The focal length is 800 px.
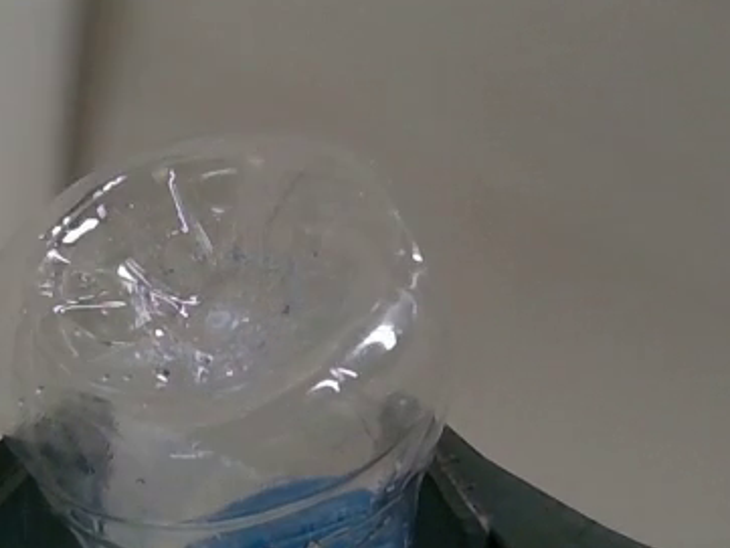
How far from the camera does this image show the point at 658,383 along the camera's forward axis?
0.525 metres

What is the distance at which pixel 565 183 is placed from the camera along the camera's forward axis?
50.1cm

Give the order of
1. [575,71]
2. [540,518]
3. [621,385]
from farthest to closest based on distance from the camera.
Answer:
[621,385] > [575,71] > [540,518]

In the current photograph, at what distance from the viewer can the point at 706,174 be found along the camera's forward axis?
18.64 inches

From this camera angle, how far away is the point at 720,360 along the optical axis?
0.506 meters

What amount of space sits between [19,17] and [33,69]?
4.3cm

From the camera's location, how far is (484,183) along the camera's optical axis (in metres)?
0.519

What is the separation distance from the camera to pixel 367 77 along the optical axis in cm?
52.2

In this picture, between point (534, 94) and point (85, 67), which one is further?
point (85, 67)

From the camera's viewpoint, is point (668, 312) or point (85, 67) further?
point (85, 67)

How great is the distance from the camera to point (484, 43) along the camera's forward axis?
19.28 inches

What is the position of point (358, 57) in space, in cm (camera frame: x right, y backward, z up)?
(-0.5, -51.9, 13.8)

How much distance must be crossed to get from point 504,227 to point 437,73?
0.105 meters

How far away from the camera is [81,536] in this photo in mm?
118

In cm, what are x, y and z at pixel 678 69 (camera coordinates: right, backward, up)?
(16.9, -46.0, 11.1)

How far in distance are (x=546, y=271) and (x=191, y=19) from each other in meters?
0.297

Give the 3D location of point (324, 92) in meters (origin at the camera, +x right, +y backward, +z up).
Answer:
(-0.028, -0.536, 0.120)

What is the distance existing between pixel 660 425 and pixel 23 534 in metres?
0.502

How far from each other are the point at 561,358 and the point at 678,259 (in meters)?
0.097

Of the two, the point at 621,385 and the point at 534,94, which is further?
the point at 621,385

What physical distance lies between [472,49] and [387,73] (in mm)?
56

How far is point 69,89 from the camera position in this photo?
60.2 cm

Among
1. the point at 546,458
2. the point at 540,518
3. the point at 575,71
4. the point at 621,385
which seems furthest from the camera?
the point at 546,458
